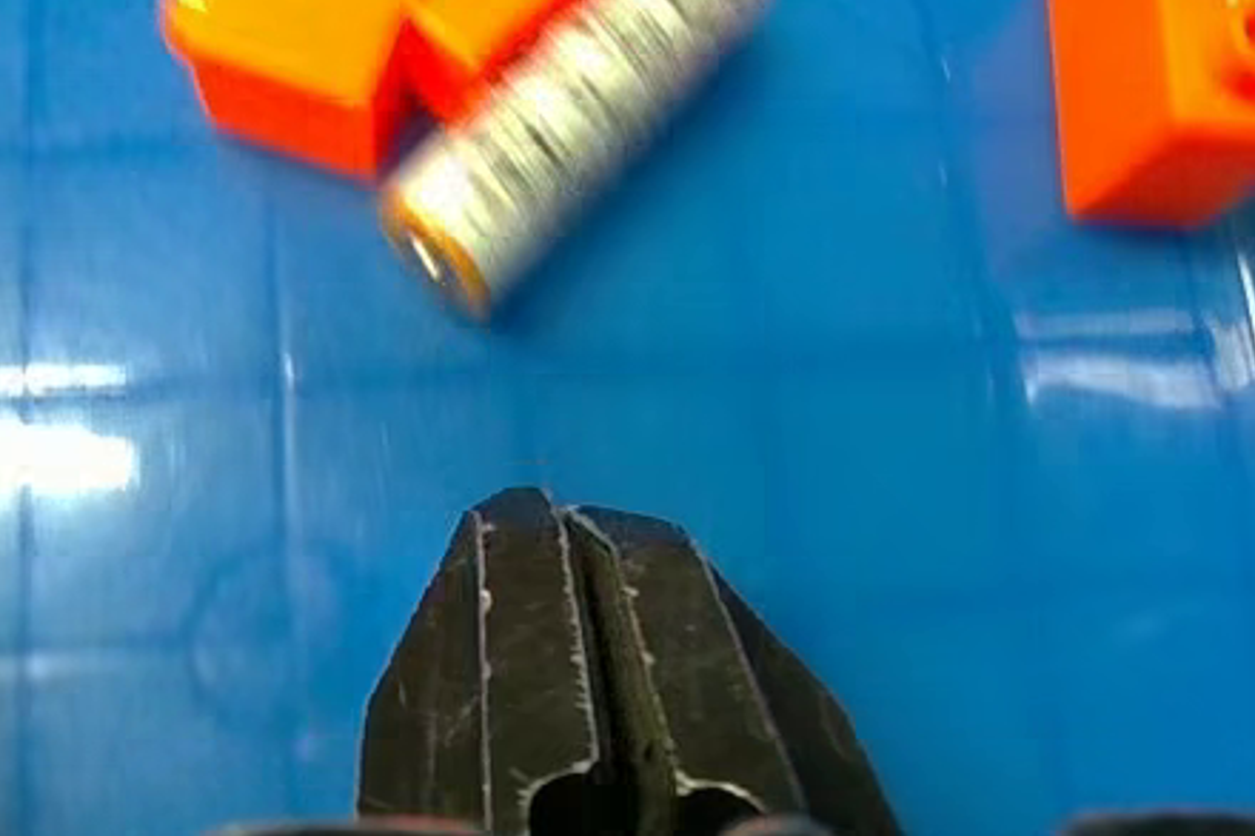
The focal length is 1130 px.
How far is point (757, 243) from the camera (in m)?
0.119
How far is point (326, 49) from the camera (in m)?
0.106
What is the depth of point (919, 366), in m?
0.117
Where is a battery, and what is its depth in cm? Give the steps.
Location: (480, 198)
Edges: (531, 51), (637, 150)
Apparent span = √((637 - 531)² + (150 - 51)²) = 145 px
Actual span ≈ 1.5 cm
Depth = focal length × actual span / apparent span = 1130 × 1.5 / 145 = 11.7 cm
